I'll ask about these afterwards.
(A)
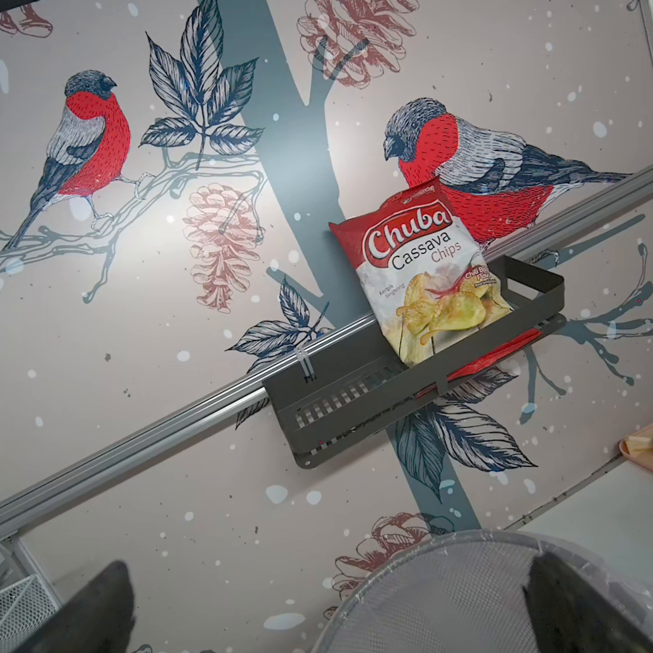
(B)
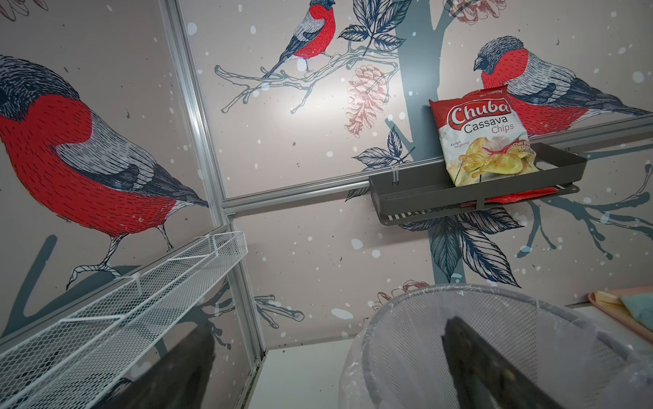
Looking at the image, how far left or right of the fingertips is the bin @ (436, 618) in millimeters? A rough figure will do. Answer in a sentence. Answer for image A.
Seen from the wrist camera, the bin @ (436, 618) is offset from the fingertips by 101 millimeters right.
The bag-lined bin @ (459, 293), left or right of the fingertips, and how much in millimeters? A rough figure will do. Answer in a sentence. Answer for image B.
Seen from the wrist camera, the bag-lined bin @ (459, 293) is offset from the fingertips by 198 millimeters right.
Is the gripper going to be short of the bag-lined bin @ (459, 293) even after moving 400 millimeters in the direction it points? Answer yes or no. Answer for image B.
No
